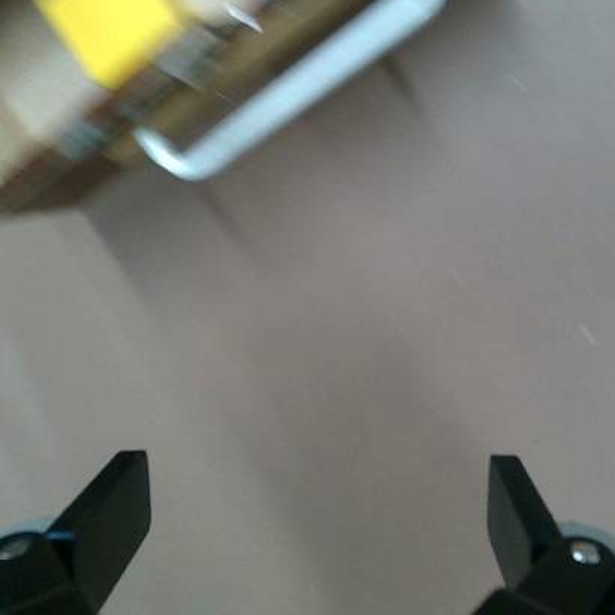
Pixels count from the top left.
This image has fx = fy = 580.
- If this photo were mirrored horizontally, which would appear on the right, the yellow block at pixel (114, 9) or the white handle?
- The yellow block
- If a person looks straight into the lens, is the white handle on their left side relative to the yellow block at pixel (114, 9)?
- Yes
